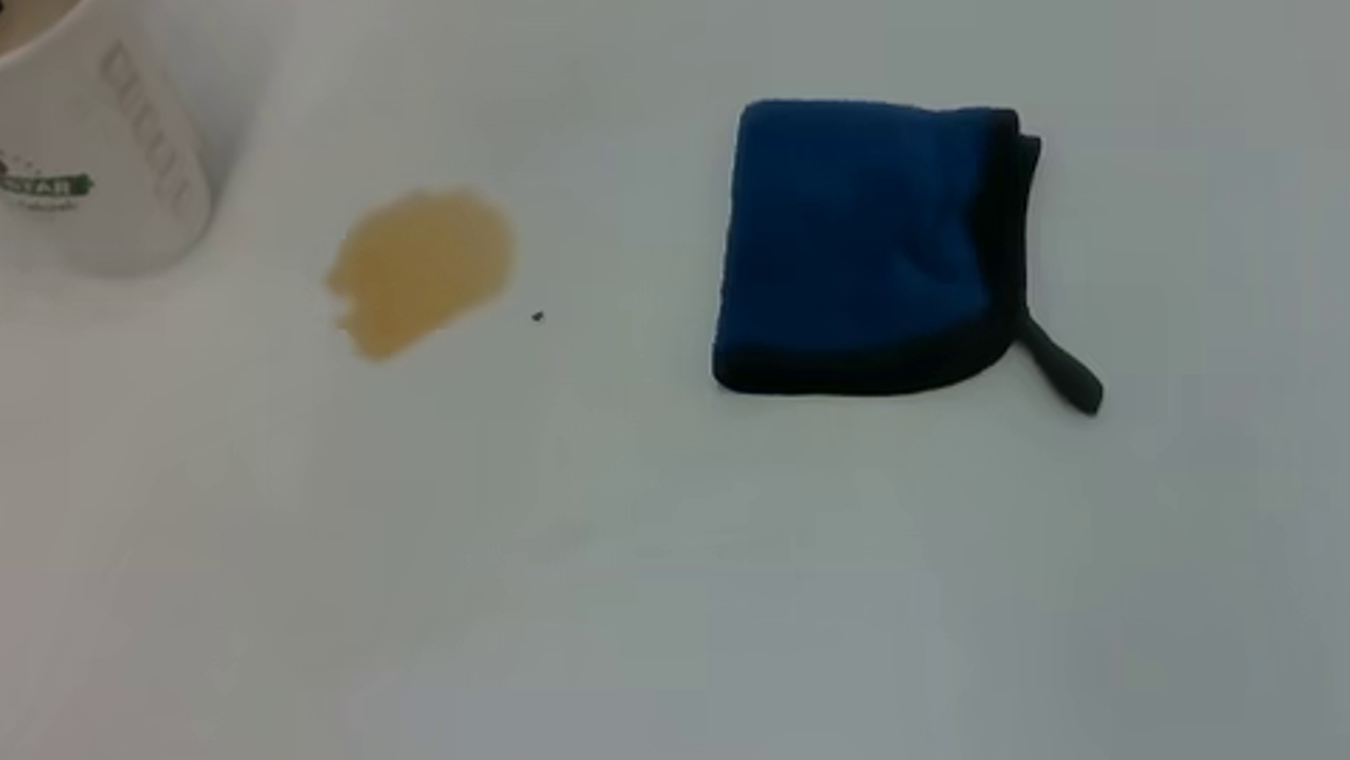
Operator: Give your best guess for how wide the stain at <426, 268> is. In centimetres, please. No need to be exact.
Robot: roughly 7 cm
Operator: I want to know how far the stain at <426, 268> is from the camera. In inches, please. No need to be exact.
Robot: Estimated at 24 in.
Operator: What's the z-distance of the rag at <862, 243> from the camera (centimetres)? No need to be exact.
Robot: That's 60 cm.
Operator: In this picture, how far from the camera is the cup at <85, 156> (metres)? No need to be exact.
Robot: 0.55 m from the camera.
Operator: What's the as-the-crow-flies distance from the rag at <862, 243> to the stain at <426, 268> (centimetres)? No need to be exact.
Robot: Around 15 cm.
